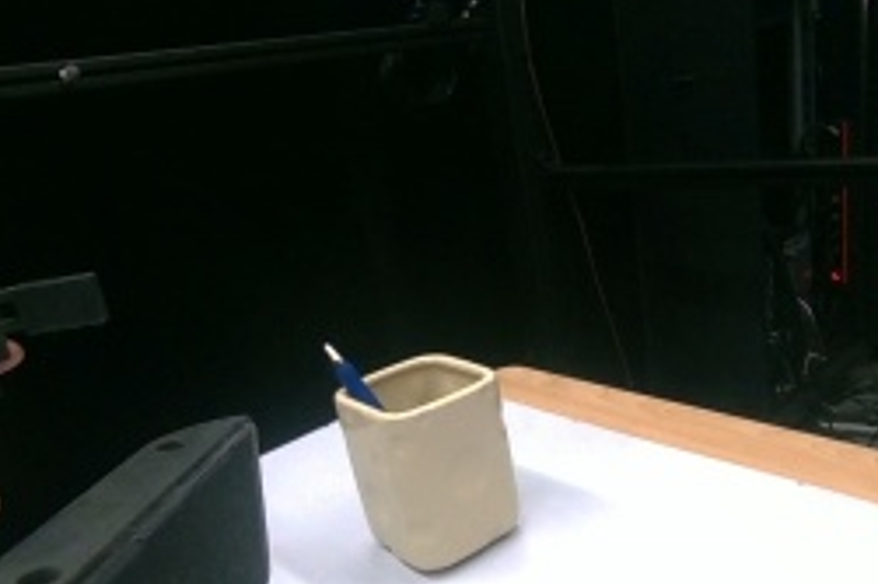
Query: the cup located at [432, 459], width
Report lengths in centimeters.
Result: around 9.0 cm
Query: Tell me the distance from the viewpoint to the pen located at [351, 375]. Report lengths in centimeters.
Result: around 46.0 cm
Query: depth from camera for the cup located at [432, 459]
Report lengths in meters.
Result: around 0.427 m
